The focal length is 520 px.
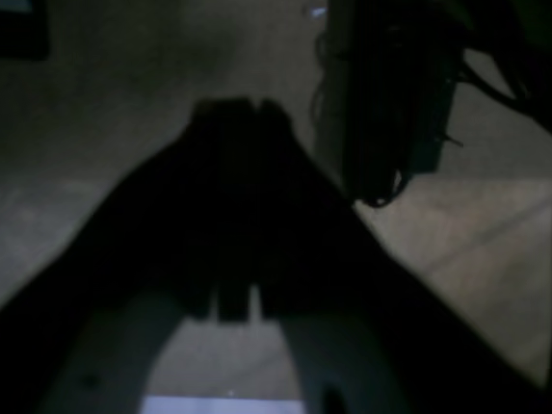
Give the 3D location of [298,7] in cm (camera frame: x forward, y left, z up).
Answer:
(62.1, -2.6, 24.2)

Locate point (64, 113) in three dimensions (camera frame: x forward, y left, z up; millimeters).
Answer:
(703, 298, 132)

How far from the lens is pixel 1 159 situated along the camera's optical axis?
2.454 ft

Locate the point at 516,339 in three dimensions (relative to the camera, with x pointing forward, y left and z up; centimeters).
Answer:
(106.0, -45.2, -24.7)

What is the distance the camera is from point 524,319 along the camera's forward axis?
102.7cm

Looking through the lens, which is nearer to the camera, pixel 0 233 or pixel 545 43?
pixel 545 43

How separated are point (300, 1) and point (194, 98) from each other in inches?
7.39

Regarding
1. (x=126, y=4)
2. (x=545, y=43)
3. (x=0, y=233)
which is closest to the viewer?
(x=545, y=43)

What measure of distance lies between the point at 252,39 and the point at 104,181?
316 millimetres

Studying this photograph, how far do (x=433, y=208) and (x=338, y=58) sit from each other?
1.052ft

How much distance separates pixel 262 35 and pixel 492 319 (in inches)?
27.52

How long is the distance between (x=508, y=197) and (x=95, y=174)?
64.1cm

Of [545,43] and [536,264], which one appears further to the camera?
[536,264]

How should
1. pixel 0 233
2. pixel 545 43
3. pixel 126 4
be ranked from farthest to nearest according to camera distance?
pixel 0 233 → pixel 126 4 → pixel 545 43

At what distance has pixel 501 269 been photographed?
3.120ft

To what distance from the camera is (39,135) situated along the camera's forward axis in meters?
0.725

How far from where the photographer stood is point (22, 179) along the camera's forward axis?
77.1 centimetres

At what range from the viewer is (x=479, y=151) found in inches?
31.53

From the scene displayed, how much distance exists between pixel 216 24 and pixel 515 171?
20.01 inches

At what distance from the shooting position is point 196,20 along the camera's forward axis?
2.055 ft

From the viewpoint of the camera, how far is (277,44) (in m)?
0.649

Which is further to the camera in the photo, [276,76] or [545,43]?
[276,76]

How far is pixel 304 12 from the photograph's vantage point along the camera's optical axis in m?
0.626
